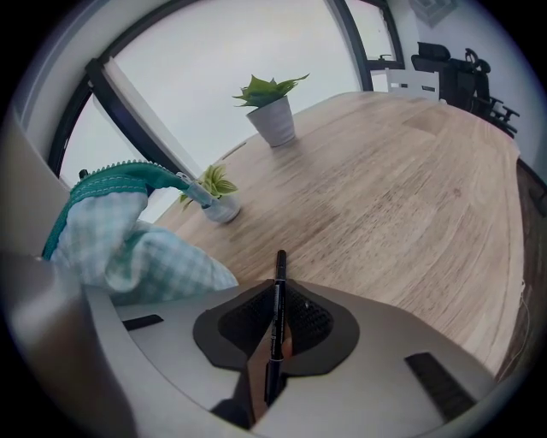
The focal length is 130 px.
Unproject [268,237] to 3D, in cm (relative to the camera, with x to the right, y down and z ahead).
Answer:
(-1.2, 2.2, 14.9)

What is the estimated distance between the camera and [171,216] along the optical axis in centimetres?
38.5

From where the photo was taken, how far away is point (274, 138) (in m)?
0.282

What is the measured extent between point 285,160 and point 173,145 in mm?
820

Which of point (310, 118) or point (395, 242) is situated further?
point (310, 118)

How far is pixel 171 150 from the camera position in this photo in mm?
586

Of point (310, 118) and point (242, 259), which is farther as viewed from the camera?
point (310, 118)

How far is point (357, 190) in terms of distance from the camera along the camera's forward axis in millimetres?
132

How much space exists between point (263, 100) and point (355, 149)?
20.8 cm

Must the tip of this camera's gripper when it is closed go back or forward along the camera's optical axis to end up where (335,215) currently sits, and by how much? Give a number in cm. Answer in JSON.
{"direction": "forward", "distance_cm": 2.2}

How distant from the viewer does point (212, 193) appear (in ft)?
0.481

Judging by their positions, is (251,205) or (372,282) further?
(251,205)

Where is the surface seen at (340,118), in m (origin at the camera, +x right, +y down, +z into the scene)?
(0.160, -0.262, 0.267)

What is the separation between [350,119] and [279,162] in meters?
0.218

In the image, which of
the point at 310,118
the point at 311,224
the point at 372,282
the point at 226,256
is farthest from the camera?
the point at 310,118

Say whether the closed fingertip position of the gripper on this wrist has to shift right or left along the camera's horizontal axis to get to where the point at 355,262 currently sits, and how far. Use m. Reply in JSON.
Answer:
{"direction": "right", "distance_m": 0.070}

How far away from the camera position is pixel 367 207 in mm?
116

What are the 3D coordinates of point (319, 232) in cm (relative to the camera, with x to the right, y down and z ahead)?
(4.0, 1.3, 12.5)

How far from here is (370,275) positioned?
8.4 centimetres

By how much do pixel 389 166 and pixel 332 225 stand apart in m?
0.115

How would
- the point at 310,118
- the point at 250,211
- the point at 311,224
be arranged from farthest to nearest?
the point at 310,118 > the point at 250,211 > the point at 311,224

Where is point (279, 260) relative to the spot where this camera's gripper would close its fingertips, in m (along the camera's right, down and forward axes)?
(0.007, -0.013, 0.014)

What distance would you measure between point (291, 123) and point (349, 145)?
157mm

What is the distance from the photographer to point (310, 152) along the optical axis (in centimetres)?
21.8

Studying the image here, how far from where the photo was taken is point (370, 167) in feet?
0.466

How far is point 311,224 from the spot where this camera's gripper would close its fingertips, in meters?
0.069

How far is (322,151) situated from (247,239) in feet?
0.622
